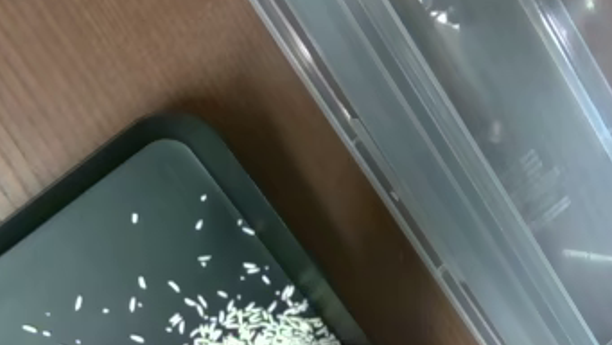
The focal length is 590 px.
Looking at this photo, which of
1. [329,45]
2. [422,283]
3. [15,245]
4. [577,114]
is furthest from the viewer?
[577,114]

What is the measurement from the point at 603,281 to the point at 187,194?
245 mm

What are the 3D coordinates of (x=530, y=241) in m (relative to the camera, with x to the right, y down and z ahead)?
(0.080, 0.025, 0.215)

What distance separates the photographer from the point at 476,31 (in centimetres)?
32.5

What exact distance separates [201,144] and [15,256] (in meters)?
0.102

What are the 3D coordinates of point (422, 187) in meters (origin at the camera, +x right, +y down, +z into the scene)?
(0.057, 0.008, 0.296)

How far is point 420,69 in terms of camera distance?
20.5 centimetres

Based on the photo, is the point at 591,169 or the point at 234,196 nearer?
the point at 234,196

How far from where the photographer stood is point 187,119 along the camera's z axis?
0.279 meters

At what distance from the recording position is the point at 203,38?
0.286 meters

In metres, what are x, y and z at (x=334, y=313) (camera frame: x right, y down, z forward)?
(0.014, 0.073, 0.303)

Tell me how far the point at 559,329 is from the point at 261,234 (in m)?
0.138

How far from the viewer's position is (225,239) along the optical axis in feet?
0.944

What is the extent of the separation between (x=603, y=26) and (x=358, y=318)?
21.9cm

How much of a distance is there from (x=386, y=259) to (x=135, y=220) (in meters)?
0.132

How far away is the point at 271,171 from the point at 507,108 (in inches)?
5.36

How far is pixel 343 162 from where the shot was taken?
306 millimetres

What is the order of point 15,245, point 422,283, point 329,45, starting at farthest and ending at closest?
point 422,283 > point 329,45 > point 15,245

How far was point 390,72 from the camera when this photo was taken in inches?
9.00

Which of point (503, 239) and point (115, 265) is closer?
point (503, 239)

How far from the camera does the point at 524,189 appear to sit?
333 mm

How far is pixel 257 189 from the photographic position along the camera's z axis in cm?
28.6

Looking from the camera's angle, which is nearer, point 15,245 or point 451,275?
point 15,245
